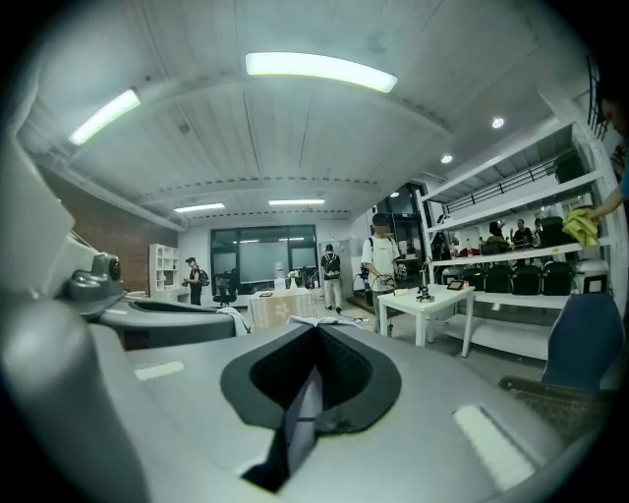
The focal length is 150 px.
**Question:** Depth-wise, the spot at pixel (x=447, y=175) or the small table located at (x=280, y=307): which comes first?
**Answer:** the small table located at (x=280, y=307)

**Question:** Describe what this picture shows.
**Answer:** A fisheye view from a robot's wrist or gripper shows a workshop-like room with several people, white tables, and shelves holding dark items.

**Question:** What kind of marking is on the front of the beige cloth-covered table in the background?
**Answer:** A pale flower-like shape

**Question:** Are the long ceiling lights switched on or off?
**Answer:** The long ceiling lights are switched on.

